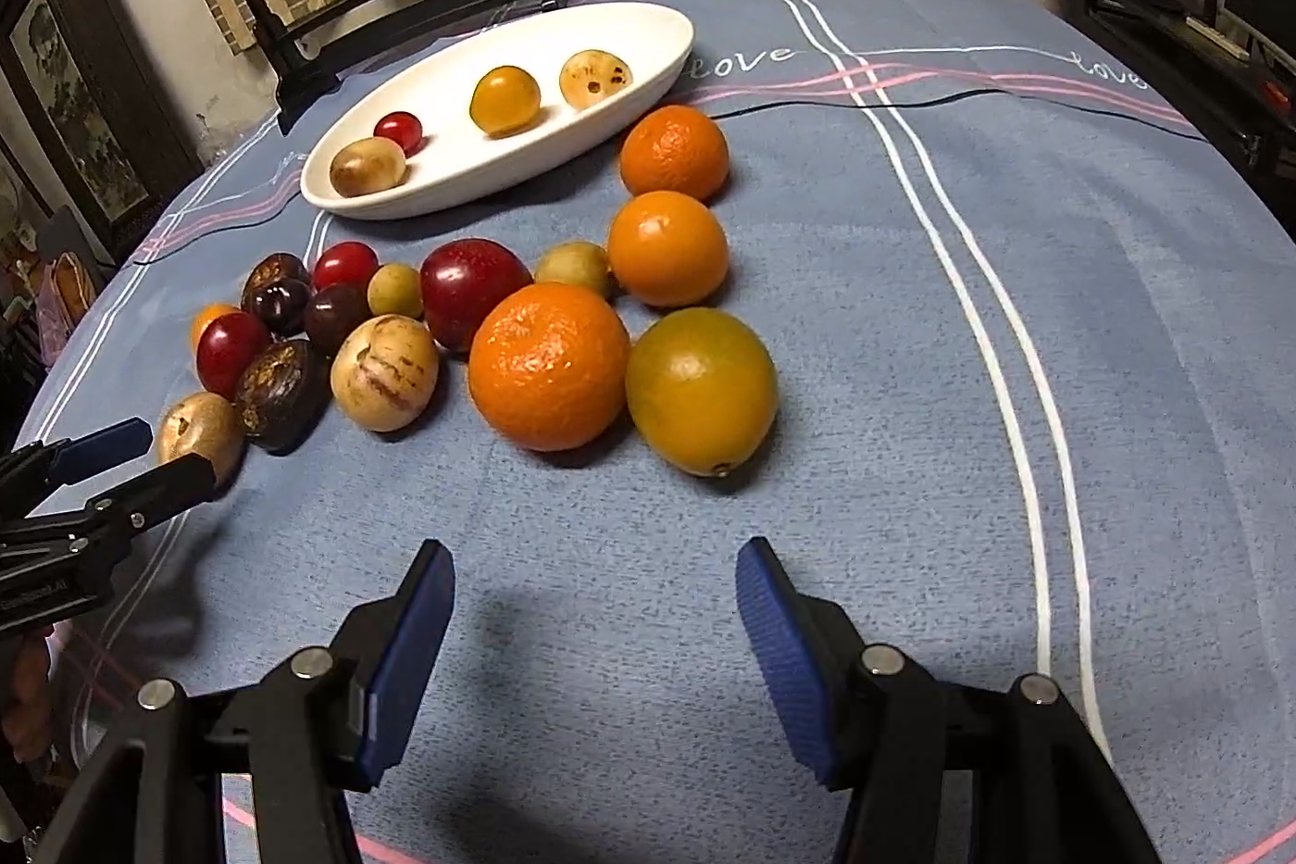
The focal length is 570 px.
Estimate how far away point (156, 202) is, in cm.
126.1
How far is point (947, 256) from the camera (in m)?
0.163
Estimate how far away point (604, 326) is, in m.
0.143
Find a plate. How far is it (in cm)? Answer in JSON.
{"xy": [661, 32], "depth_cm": 30.0}
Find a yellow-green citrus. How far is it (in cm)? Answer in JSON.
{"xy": [701, 389], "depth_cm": 12.4}
